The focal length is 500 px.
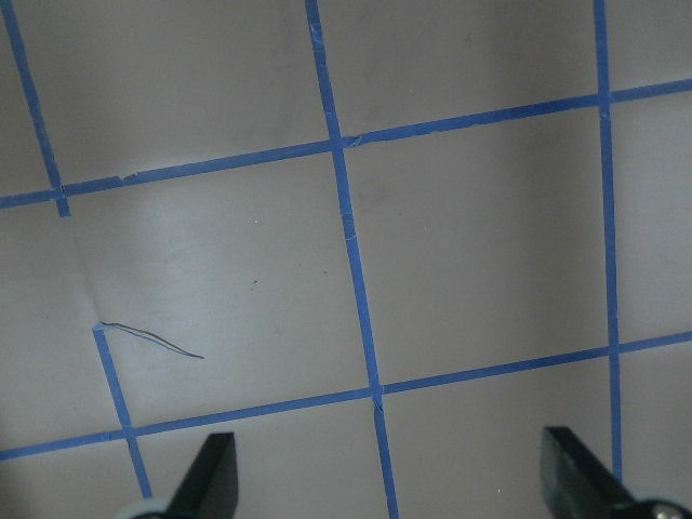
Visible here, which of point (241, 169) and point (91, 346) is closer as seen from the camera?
point (241, 169)

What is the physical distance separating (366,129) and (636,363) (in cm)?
35.7

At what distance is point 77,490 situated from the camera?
505 mm

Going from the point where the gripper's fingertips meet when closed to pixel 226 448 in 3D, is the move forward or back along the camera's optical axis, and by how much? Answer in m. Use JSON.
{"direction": "back", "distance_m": 0.026}

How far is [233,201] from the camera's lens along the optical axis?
0.445 meters

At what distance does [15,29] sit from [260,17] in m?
0.198

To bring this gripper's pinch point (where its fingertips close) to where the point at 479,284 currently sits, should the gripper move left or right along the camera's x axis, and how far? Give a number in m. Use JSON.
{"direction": "right", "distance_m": 0.110}

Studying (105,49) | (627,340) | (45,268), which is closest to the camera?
(105,49)

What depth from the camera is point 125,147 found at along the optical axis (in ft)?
1.409

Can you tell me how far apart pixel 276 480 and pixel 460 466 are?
0.626ft

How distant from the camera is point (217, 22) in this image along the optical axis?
41.0 centimetres

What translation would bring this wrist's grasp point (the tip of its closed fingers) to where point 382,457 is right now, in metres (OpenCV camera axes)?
(0.020, 0.147, 0.353)

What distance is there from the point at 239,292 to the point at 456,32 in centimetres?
29.8

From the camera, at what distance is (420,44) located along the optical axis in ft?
1.384

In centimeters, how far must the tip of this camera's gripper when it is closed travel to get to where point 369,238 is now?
30.9

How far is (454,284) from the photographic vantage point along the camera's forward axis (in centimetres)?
47.3

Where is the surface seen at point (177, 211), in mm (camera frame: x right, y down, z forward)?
(-155, -40, 444)

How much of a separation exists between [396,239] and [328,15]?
19.9 cm

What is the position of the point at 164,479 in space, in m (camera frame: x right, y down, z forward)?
(-0.191, 0.227, 0.507)

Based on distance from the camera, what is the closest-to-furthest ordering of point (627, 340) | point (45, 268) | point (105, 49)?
point (105, 49) → point (45, 268) → point (627, 340)

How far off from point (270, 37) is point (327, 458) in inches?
15.86

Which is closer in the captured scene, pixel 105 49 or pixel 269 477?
pixel 105 49

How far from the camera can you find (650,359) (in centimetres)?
50.1

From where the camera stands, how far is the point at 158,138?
42.9cm

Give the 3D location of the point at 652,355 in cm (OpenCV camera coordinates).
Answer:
(30.1, 10.0, 50.0)

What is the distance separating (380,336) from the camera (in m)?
0.482

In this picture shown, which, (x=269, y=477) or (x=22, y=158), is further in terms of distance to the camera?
(x=269, y=477)
